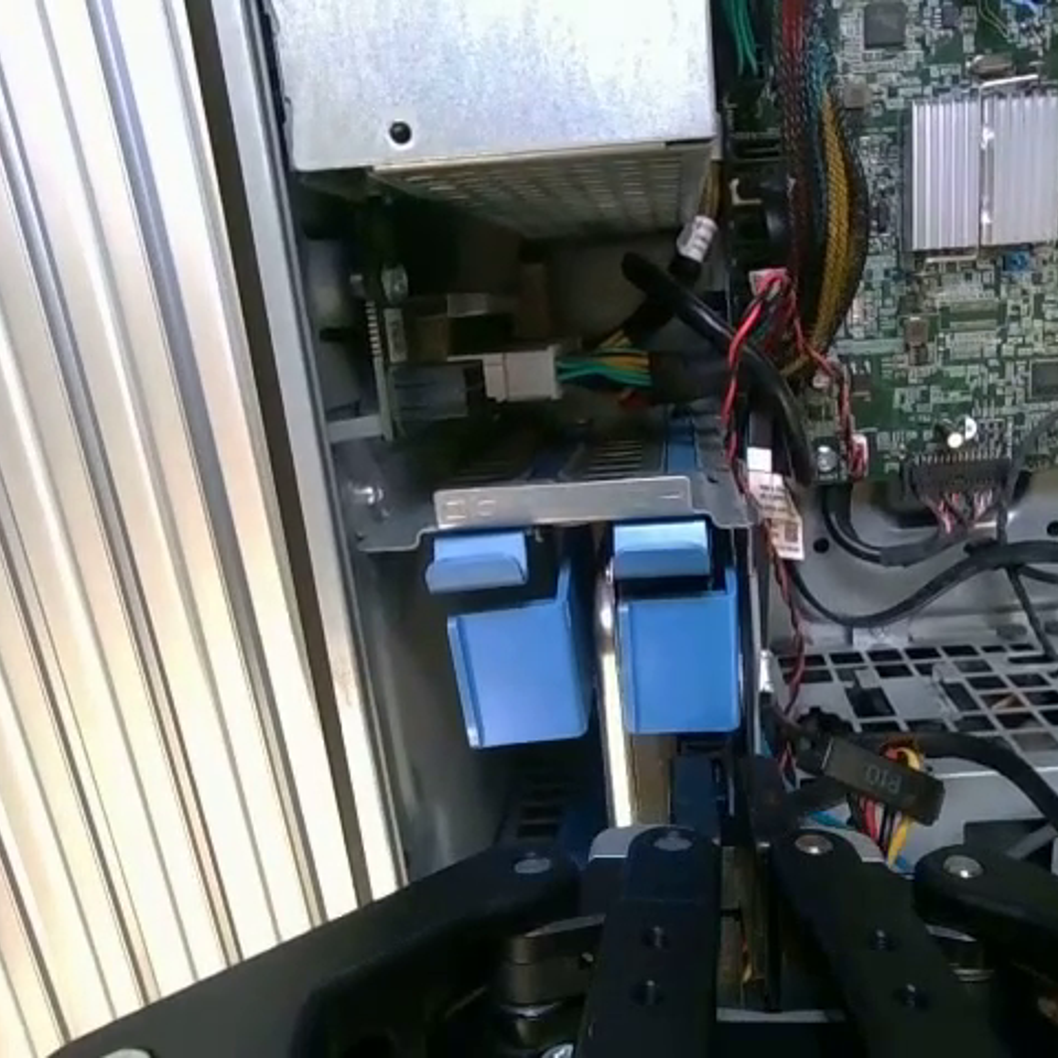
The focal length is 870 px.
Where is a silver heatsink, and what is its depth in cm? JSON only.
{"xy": [984, 153], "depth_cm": 25.7}
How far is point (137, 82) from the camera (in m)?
0.282
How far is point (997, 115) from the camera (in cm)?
25.4
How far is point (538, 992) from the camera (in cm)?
10.3
